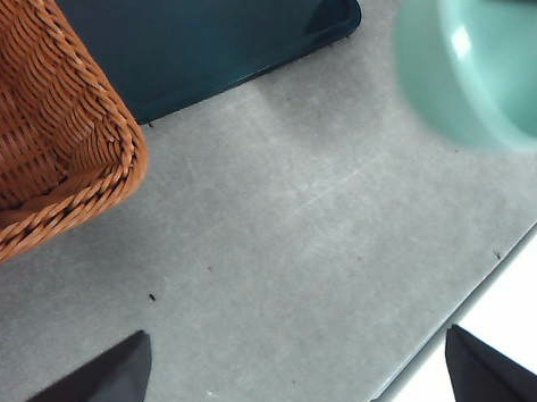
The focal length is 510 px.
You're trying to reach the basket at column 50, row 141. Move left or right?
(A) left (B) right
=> (A) left
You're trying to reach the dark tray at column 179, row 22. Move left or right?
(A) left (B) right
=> (A) left
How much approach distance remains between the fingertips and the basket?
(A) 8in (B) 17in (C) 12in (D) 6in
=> (A) 8in
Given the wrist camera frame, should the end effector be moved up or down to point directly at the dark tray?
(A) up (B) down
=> (A) up
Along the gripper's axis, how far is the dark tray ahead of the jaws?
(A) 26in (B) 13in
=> (B) 13in
